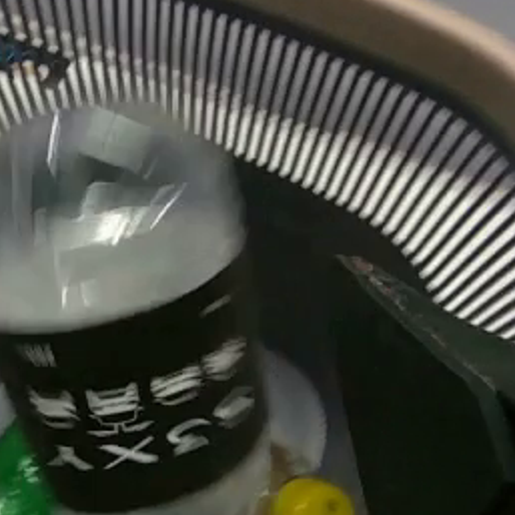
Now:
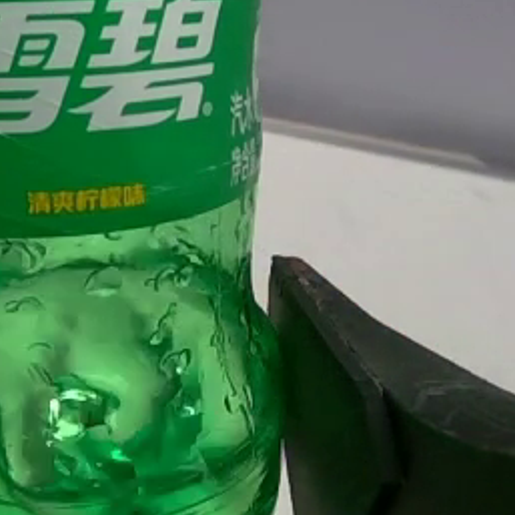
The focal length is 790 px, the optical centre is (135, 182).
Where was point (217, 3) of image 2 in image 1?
moved
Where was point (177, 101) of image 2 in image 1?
moved
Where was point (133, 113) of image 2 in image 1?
moved
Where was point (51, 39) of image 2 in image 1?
moved
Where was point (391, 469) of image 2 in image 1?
on the gripper
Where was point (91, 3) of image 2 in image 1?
moved
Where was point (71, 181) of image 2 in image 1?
moved
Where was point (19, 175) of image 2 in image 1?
moved
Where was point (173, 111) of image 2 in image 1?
moved
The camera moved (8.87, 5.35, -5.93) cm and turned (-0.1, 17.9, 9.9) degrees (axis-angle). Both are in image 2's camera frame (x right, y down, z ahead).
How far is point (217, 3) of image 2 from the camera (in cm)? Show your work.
In image 1: it moved, so can't triangulate
Depth ≈ 10.0 cm
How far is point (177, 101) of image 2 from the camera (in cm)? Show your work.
In image 1: it moved, so can't triangulate
Depth ≈ 10.1 cm
